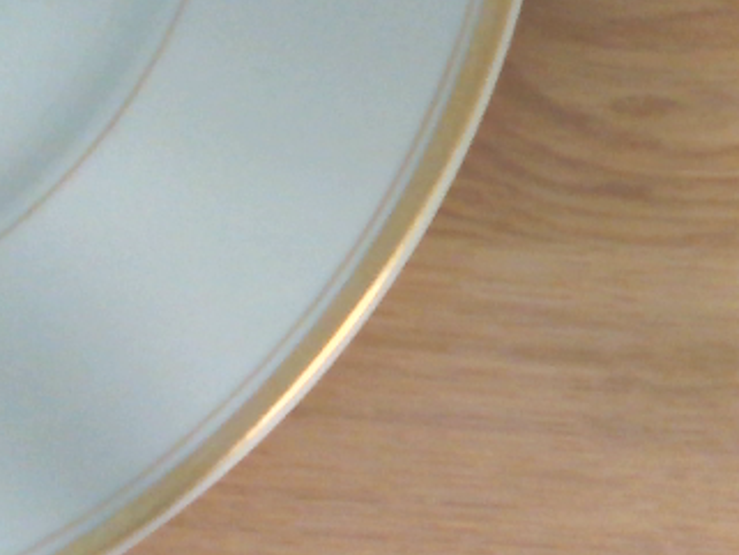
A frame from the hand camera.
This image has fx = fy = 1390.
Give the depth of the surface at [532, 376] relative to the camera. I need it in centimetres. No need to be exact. about 21 centimetres
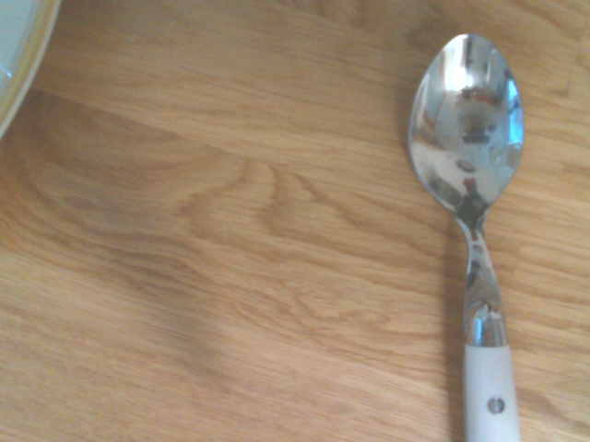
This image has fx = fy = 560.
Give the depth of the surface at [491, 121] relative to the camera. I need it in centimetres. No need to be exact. about 17 centimetres
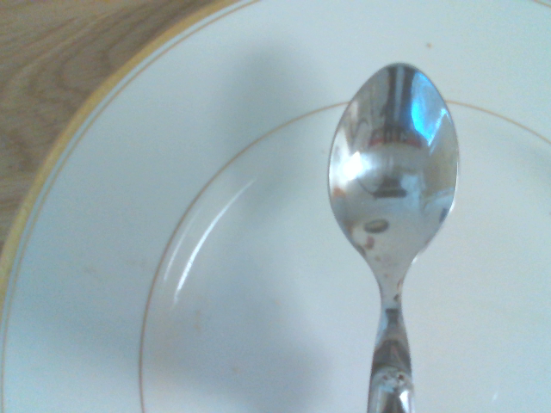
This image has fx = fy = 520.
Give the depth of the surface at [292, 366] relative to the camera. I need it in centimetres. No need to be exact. about 17 centimetres
